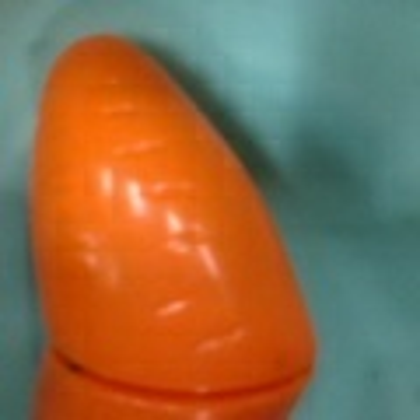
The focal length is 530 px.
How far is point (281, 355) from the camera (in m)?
0.063
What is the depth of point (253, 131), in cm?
8.9
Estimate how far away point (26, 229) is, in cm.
8.8
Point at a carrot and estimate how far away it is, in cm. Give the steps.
Position in the image: (162, 267)
Opposite edges: (173, 82), (173, 397)
Apparent size = 397 - 82 = 315 px
True size ≈ 4.0 cm
Distance = focal length × true size / apparent size = 530 × 4.0 / 315 = 6.7 cm
